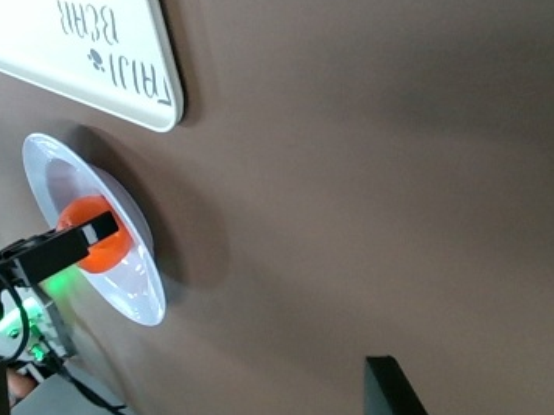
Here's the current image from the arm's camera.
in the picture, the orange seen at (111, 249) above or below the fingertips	Above
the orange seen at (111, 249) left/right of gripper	Left
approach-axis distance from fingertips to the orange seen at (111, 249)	15.4 inches
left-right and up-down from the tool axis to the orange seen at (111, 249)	3.7 inches left and 3.2 inches down
